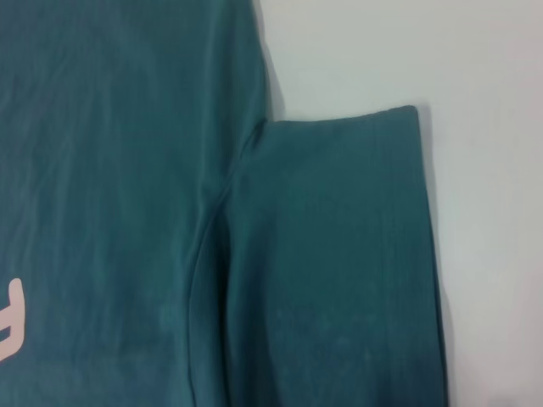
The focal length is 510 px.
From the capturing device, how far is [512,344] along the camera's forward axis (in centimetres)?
19.2

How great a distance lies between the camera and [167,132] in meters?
0.306

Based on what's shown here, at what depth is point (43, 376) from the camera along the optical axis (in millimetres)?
284

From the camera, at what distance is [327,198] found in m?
0.244

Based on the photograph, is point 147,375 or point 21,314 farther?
point 21,314

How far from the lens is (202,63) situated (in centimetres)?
31.3

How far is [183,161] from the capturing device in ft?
0.955

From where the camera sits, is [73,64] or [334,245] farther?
[73,64]

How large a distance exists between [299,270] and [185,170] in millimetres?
94

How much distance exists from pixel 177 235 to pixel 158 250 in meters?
0.014

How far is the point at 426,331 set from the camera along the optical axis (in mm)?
205

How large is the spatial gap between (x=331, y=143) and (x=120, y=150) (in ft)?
0.457

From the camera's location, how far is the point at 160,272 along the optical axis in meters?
0.271

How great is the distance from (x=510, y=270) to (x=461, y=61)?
99mm

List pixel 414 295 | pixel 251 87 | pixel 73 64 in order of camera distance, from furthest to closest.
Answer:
pixel 73 64 → pixel 251 87 → pixel 414 295

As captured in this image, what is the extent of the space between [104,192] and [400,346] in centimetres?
19.6

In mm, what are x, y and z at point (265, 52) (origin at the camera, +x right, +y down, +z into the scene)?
(-6, -87, 295)

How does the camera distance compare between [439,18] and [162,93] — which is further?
[162,93]

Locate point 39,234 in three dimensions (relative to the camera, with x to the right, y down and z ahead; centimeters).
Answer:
(-14.8, 1.8, 32.4)

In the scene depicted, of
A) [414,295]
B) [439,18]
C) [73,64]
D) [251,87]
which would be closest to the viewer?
[414,295]

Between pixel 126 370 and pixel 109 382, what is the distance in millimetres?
12

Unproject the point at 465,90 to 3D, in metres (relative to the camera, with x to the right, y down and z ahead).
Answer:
(0.085, -0.052, 0.233)

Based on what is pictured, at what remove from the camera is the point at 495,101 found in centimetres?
22.5
